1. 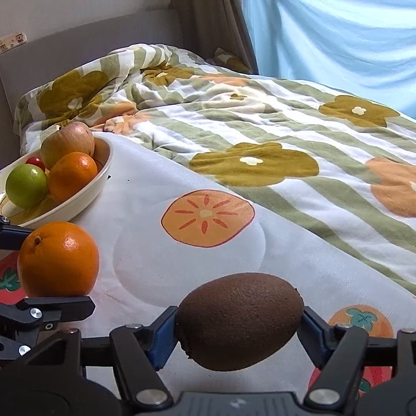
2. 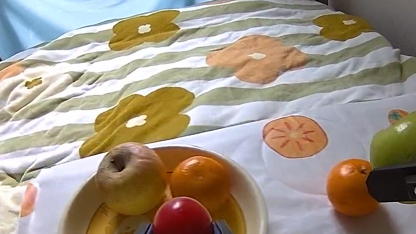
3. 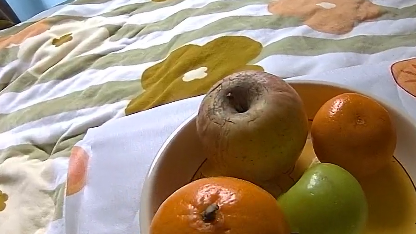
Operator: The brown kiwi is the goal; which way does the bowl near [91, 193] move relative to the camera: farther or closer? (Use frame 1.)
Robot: Closer
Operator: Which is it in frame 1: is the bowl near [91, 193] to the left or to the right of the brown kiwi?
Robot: Left
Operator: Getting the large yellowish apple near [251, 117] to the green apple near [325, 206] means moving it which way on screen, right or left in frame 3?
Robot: Right
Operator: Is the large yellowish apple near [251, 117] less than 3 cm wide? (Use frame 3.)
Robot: No
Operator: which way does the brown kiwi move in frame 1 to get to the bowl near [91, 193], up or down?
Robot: Up
